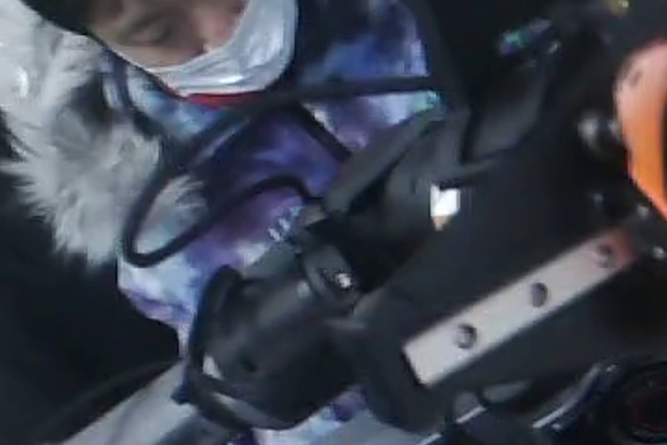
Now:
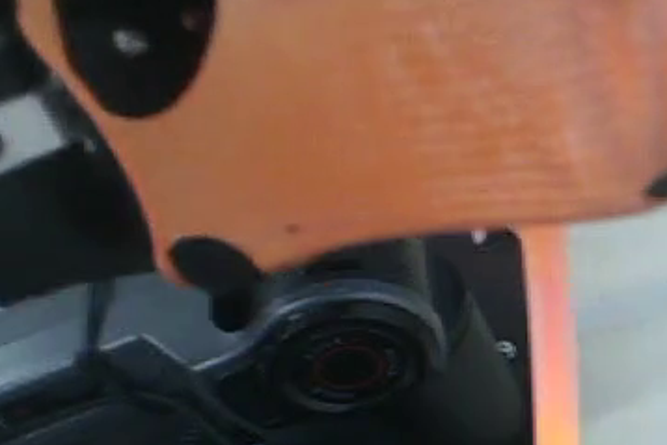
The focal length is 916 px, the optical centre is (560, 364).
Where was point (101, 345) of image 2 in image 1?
[457, 418]
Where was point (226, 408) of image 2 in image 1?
out of view
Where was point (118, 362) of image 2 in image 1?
[472, 430]
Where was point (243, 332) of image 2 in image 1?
[572, 388]
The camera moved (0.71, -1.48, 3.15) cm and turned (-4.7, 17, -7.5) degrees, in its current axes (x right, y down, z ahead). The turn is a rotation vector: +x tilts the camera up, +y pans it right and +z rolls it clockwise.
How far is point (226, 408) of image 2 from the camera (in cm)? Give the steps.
In image 1: out of view, so can't triangulate
Depth ≈ 32.1 cm
